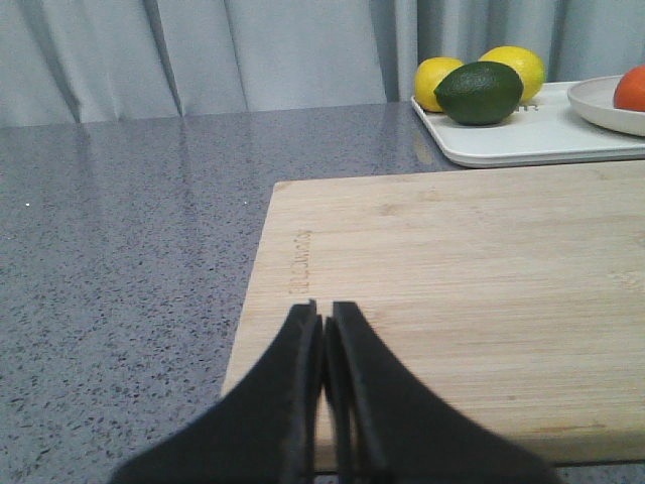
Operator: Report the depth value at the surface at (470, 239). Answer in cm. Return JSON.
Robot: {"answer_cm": 27.6}
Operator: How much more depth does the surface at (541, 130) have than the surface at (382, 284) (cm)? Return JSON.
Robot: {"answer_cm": 25.4}
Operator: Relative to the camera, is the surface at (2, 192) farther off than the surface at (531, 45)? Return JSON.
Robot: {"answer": false}
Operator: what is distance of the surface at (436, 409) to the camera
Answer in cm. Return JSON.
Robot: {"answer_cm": 6.9}
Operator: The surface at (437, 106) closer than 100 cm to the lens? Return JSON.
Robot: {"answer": true}
